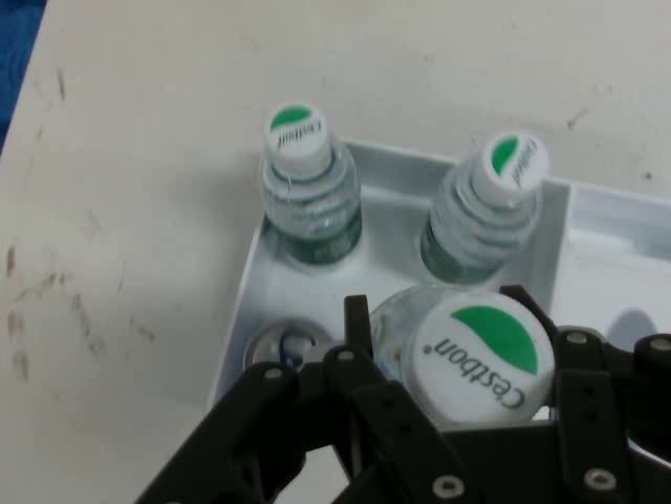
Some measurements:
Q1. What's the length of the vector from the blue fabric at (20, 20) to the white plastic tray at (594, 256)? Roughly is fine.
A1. 523 millimetres.

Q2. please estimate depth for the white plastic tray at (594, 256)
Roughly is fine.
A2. 400 millimetres.

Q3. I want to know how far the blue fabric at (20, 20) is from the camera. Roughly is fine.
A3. 575 millimetres.

